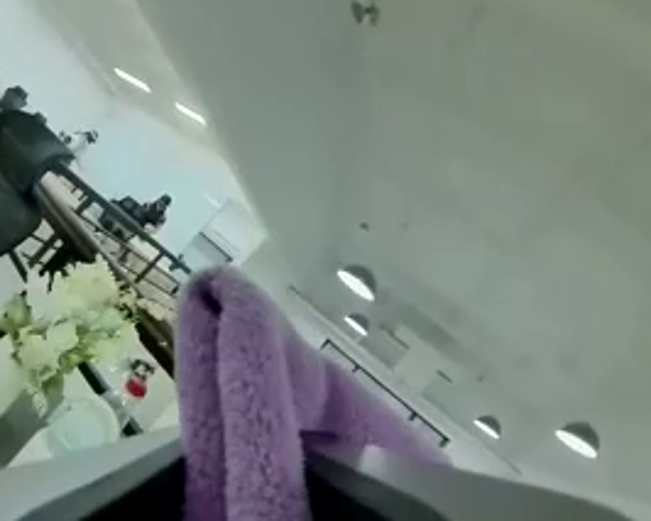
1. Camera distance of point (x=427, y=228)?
4.10 metres
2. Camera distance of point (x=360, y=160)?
3.84 metres
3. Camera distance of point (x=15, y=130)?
0.72 metres
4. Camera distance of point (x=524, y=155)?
2.72 metres
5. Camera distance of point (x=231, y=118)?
3.17 metres
